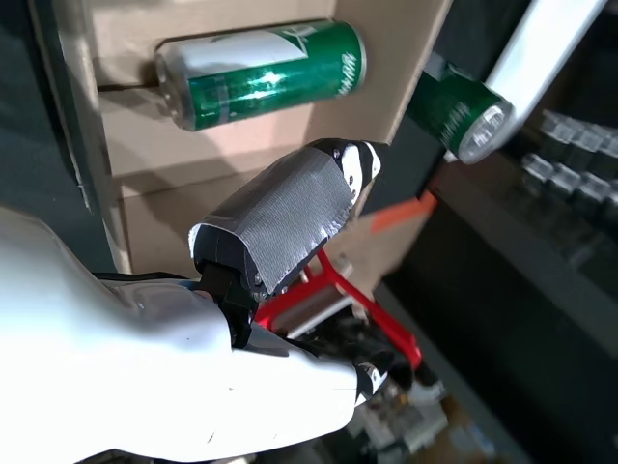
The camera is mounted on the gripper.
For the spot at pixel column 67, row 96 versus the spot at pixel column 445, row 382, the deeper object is the spot at pixel column 445, row 382.
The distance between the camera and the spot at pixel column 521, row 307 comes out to 1945 millimetres.
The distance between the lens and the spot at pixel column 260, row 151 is 336 millimetres.
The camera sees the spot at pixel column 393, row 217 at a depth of 2164 millimetres.
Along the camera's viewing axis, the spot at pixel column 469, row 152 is 285 millimetres out.
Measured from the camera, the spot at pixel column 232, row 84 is 220 millimetres away.
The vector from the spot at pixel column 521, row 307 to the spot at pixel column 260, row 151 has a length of 2015 millimetres.
